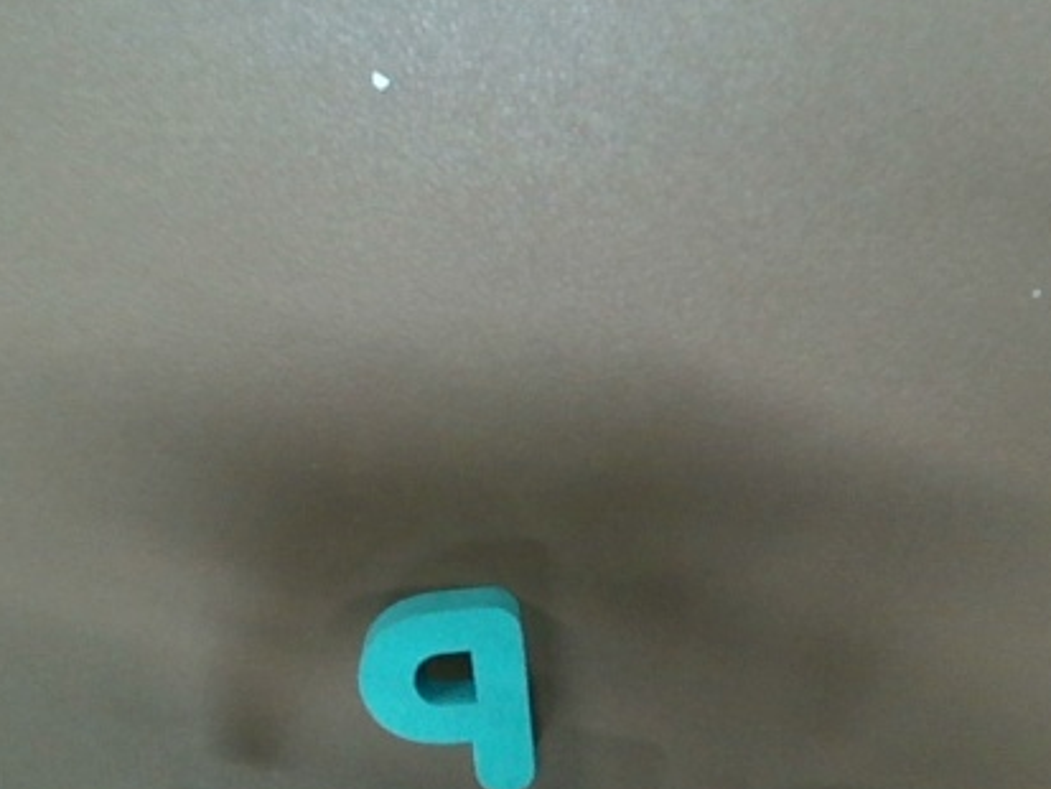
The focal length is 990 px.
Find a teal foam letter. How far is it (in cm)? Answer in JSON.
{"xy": [482, 713], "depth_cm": 14.9}
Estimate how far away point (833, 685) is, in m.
0.157
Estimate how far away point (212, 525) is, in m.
0.147
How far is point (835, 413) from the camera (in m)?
0.147
